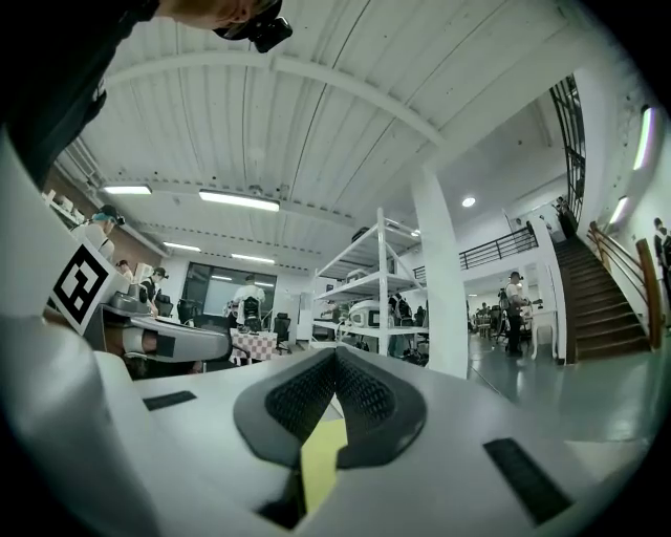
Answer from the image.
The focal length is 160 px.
### Check the photo: how much farther is the spot at column 445, row 179 than the spot at column 320, row 164 in feet? Leave out the unit.
7.6

### Estimate the camera's range to the spot at column 391, row 168. Give it in feet. Leave out the unit.
5.6

### Along the viewing direction, how far away is the spot at column 321, row 138 in feet? Leave out the unit.
4.6

### What distance is the spot at column 259, row 345 from the camera at in feet? Leave out the unit.
6.2

### The spot at column 464, row 301 closer than 2.3ft to the lens? True or false?
False.

### depth from camera for the spot at column 387, row 173
Give it in feet. Leave out the unit.
5.9

